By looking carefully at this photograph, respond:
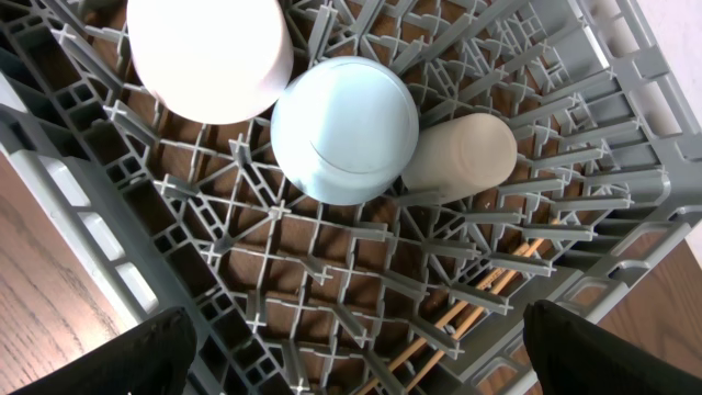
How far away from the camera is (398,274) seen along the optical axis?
1.105 ft

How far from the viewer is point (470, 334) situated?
35.5 cm

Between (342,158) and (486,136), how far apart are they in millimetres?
111

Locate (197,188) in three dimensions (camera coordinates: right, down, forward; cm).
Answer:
(-13.0, -0.8, 29.7)

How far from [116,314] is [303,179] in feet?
0.626

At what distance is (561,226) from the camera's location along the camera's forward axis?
0.366 m

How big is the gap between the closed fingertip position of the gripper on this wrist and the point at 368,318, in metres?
0.252

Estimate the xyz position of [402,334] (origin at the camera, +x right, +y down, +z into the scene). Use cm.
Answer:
(4.7, 13.2, 34.5)

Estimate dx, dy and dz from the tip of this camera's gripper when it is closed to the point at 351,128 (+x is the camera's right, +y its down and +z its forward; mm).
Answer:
(0, -83, 158)

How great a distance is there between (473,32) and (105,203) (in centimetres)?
36.5

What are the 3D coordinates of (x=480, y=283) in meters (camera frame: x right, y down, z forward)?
(0.128, 0.086, 0.356)

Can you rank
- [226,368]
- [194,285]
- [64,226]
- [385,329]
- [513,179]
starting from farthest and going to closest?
[513,179]
[385,329]
[194,285]
[226,368]
[64,226]

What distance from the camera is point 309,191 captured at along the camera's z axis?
27.4 cm

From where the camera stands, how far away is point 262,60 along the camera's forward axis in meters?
0.248

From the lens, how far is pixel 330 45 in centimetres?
34.1

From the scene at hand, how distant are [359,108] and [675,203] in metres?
0.353

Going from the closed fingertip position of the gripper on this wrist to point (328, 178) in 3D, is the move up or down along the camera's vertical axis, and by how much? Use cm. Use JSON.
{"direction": "up", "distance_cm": 4.8}

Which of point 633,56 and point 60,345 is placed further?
point 633,56

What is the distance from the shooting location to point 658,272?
0.446 meters

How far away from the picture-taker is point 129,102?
0.298m

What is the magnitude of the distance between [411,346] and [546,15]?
0.378 m

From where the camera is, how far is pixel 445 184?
287 millimetres

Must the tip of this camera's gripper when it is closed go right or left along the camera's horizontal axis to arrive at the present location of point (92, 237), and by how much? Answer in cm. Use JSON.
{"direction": "left", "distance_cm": 15.8}

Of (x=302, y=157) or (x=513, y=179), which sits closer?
(x=302, y=157)

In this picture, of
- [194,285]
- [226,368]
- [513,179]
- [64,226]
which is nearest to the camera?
[64,226]

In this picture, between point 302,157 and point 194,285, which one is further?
point 194,285

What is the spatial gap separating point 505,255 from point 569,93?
199 mm
